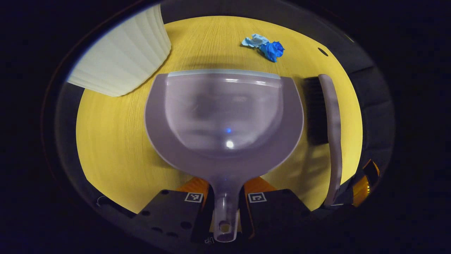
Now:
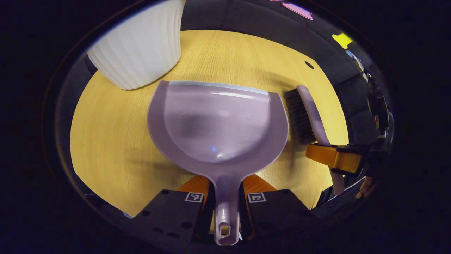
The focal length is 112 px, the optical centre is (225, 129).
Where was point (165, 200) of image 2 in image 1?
on the gripper
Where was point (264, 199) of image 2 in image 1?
on the gripper
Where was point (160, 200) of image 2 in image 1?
on the gripper
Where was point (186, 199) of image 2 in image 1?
on the gripper
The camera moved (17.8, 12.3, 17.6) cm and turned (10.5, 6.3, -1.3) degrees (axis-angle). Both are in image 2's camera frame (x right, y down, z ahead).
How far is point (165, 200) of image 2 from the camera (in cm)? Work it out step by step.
Match in image 1: it moves with the camera, so can't triangulate
Estimated depth ≈ 6.2 cm
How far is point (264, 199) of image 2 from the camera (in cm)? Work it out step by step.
Match in image 1: it moves with the camera, so can't triangulate
Estimated depth ≈ 6.7 cm
